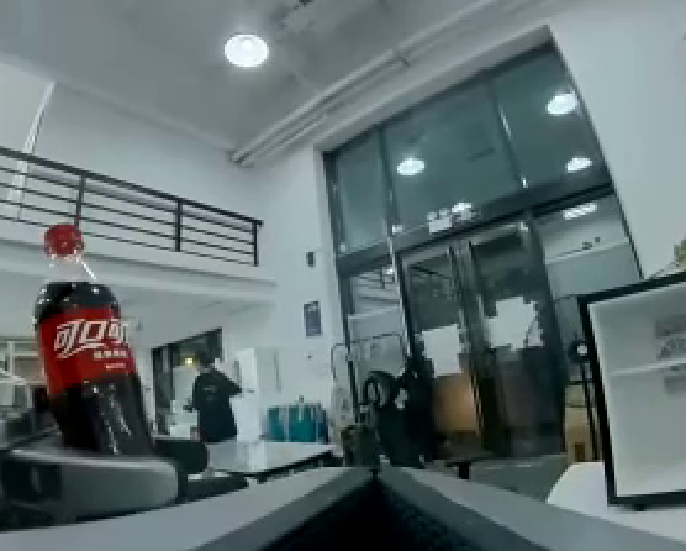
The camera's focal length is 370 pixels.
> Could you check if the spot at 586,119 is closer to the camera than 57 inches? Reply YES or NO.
NO
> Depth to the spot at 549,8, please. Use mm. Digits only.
3318
